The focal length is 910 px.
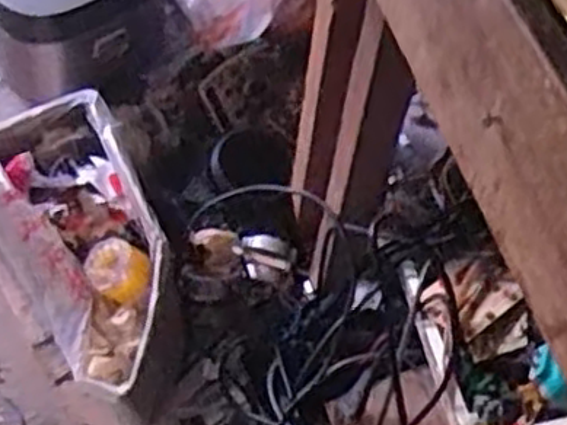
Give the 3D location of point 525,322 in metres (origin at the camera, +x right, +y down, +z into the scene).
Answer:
(0.218, 0.099, 0.829)

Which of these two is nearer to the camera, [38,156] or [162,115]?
[38,156]

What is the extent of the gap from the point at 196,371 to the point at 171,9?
55.4 centimetres

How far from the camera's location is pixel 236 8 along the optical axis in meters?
1.228

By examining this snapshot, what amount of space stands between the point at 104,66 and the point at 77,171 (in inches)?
11.16

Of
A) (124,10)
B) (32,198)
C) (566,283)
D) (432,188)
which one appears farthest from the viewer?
(124,10)

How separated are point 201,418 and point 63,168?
33.5cm

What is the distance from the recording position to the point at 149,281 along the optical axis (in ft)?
3.380

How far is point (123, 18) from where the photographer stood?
125.1 cm

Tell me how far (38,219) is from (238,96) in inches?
14.05

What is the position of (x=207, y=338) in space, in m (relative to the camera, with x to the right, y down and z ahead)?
(-0.088, 0.145, 1.054)

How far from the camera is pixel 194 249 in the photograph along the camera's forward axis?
3.508ft

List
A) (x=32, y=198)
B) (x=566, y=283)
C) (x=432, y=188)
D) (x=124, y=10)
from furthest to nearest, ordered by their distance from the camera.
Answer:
1. (x=124, y=10)
2. (x=32, y=198)
3. (x=432, y=188)
4. (x=566, y=283)

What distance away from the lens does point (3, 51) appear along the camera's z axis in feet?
4.400

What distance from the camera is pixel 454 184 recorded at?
3.114 ft

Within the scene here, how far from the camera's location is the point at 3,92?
4.304ft

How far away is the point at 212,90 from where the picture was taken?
1.254 meters

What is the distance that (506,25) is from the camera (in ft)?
1.531

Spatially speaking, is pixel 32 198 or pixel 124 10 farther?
pixel 124 10

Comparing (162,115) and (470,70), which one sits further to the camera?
(162,115)

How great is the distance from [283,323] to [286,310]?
0.018m

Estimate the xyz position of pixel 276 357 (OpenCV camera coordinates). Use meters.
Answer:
(-0.009, 0.164, 1.036)

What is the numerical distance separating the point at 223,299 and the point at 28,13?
1.468ft
